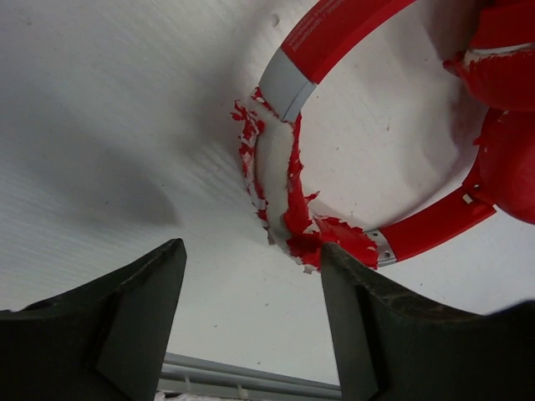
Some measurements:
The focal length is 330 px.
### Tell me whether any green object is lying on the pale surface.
No, there is no green object on the surface.

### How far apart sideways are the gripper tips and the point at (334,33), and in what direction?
Right by 1.0 inches.

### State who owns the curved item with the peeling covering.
Can't tell from the photo.

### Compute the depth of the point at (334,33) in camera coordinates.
3.4 inches.

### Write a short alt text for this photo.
A curved red item with a torn, peeling covering lies on a pale surface beyond two dark gripper fingers.

